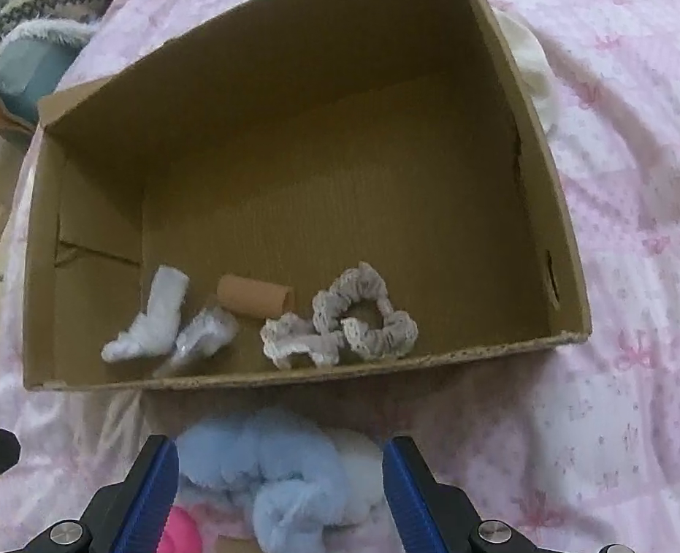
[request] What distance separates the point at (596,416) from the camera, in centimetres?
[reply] around 17.3 cm
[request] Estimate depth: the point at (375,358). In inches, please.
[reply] around 8.8 in
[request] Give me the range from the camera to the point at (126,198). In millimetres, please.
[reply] around 323 mm
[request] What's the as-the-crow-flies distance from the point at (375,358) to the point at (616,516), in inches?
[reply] around 5.6 in
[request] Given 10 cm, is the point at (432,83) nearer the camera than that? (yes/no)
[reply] no
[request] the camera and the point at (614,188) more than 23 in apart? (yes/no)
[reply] no
